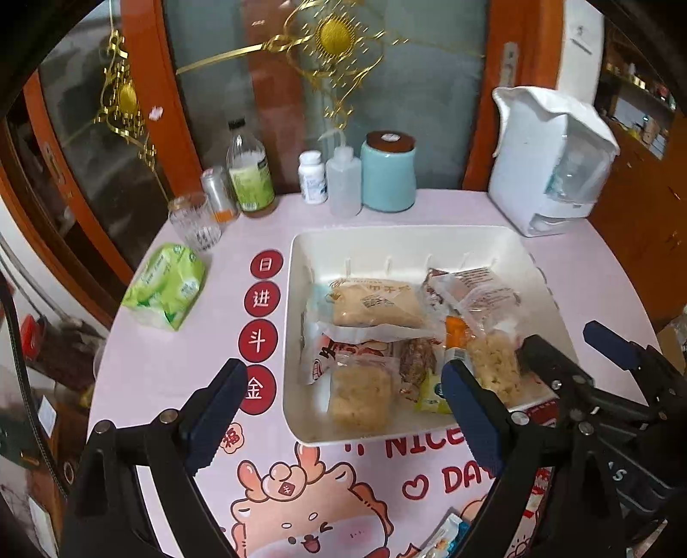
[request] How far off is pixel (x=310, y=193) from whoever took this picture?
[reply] Looks like 47.5cm.
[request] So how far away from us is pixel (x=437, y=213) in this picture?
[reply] The depth is 47.7cm.
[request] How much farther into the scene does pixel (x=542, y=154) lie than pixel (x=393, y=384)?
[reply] Depth difference is 5.7cm.
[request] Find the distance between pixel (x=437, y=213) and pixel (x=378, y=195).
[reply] I get 12.7cm.
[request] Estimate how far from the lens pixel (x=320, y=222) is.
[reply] The depth is 46.5cm.
